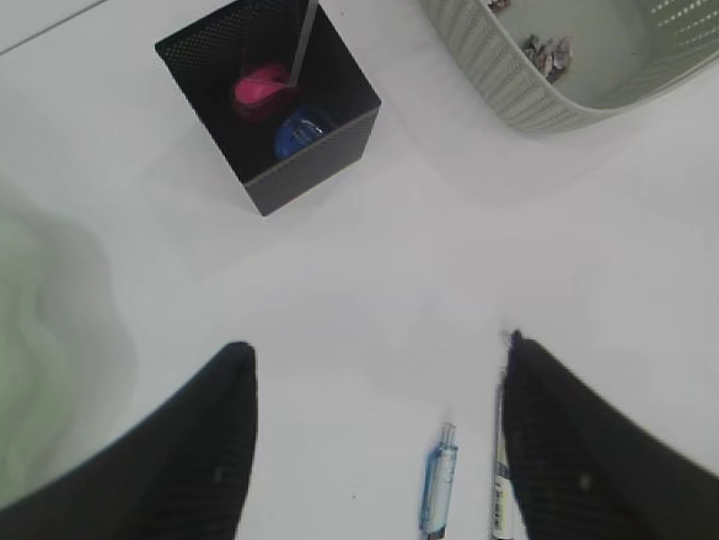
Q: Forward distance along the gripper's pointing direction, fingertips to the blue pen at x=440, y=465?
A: around 177 millimetres
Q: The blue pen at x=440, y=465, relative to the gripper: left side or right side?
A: right
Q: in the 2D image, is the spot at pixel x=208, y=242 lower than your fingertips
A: no
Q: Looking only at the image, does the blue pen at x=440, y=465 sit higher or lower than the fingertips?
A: lower
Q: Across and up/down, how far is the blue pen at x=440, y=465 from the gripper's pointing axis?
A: right by 38 millimetres and down by 183 millimetres
